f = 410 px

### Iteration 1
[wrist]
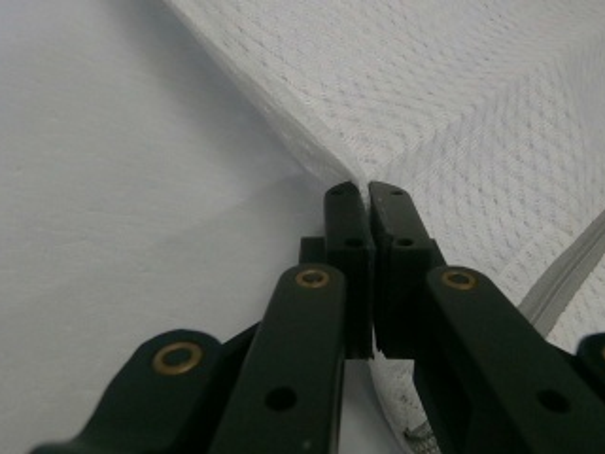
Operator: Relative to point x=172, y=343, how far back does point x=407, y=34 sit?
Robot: around 110 millimeters
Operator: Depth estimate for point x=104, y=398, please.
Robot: around 55 millimeters
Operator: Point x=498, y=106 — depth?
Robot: around 178 millimeters

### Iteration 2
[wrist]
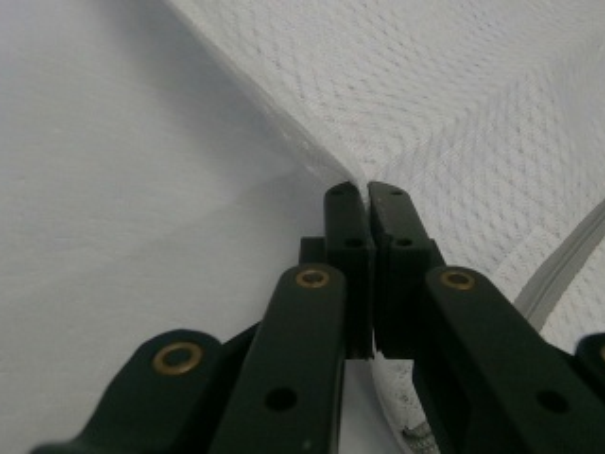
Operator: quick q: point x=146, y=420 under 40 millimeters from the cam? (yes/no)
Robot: no
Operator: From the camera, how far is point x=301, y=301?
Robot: around 72 millimeters

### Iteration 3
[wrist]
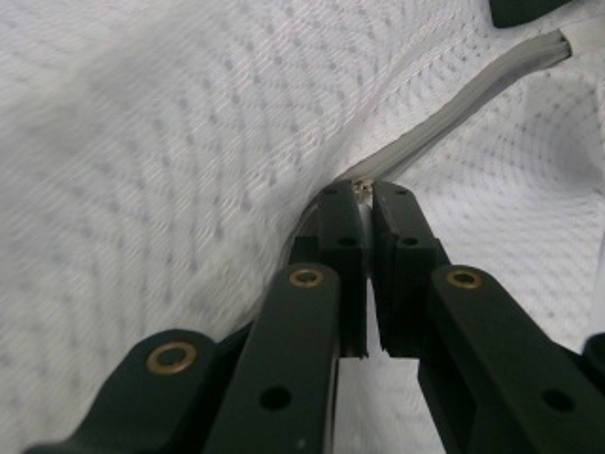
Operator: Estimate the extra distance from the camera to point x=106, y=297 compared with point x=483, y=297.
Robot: around 24 millimeters
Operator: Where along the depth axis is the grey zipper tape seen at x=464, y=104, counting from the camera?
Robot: around 144 millimeters
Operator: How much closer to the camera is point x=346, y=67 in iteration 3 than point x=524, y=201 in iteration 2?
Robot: 47 millimeters
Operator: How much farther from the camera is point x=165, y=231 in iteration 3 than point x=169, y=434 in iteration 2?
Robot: 48 millimeters
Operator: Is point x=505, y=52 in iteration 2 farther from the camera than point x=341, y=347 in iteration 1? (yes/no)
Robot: yes
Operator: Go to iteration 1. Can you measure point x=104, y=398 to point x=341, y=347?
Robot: around 33 millimeters
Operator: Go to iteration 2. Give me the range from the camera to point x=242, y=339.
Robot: around 72 millimeters
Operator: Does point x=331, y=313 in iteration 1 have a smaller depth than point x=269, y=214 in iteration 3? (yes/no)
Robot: yes
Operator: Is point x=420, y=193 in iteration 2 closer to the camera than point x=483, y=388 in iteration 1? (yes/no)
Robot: no
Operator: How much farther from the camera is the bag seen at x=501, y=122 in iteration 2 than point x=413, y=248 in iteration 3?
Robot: 109 millimeters
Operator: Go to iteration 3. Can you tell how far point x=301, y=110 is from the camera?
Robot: around 121 millimeters
